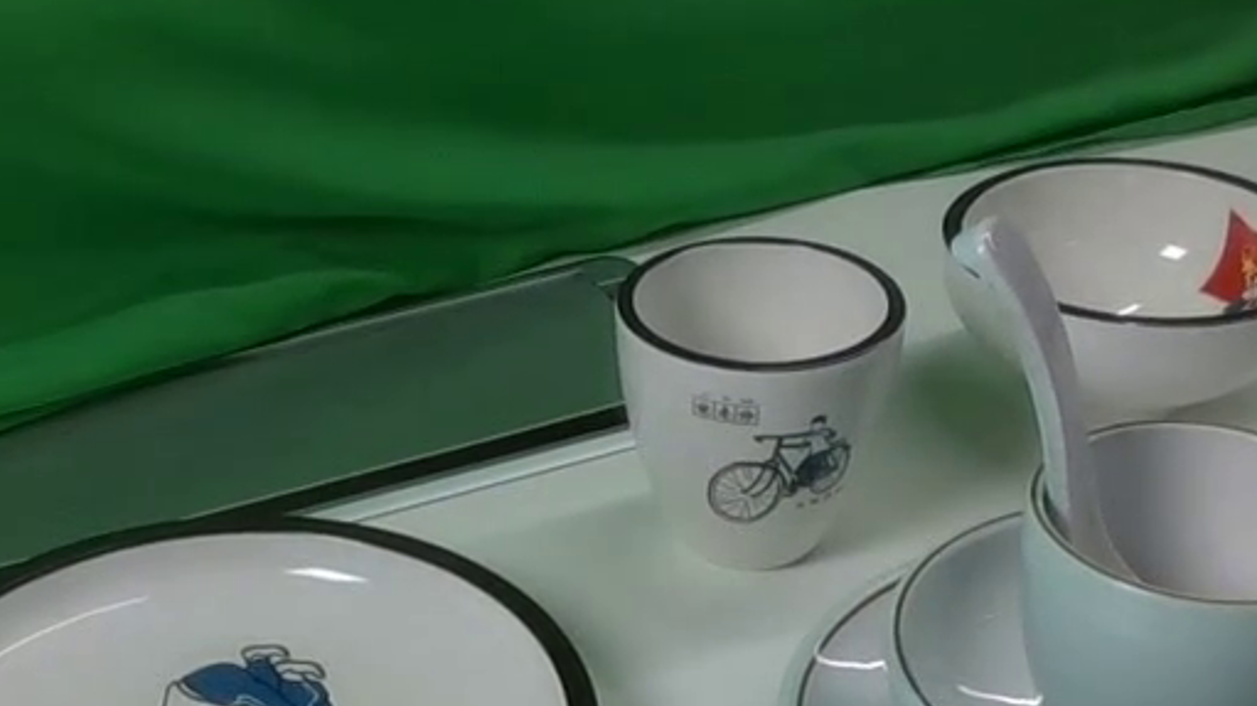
<question>Do you know how wide the cup at (x=756, y=316) is? Tell me briefly.</question>
<answer>The cup at (x=756, y=316): about 68 millimeters.</answer>
<question>How far is the bowl at (x=1184, y=254) from the cup at (x=756, y=316)? Tell me briefly.</question>
<answer>~167 millimeters</answer>
